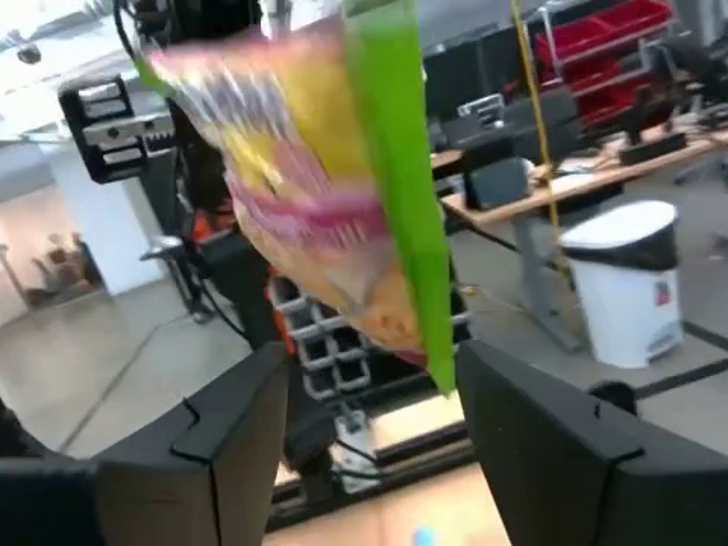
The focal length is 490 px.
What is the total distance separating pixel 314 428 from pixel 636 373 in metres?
1.920

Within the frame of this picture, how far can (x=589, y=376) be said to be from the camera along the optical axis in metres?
2.192

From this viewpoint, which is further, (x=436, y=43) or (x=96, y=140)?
(x=436, y=43)

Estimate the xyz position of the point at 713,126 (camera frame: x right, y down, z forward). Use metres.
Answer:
(1.558, -0.656, 2.320)

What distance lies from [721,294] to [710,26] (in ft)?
9.715

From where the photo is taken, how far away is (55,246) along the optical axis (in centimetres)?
452.0

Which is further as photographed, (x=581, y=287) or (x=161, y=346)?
(x=161, y=346)

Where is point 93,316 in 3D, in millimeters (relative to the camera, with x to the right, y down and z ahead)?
(-2729, 435, 4700)

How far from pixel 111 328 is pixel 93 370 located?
71.4 centimetres

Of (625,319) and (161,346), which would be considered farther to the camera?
(161,346)

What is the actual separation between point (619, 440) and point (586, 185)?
236.4 cm

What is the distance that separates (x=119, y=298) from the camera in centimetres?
481.8

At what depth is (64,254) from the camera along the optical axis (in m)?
4.562

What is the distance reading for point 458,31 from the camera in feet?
15.718

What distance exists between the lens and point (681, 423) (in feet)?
5.941

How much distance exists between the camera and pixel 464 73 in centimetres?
486.4

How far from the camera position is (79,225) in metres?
4.599
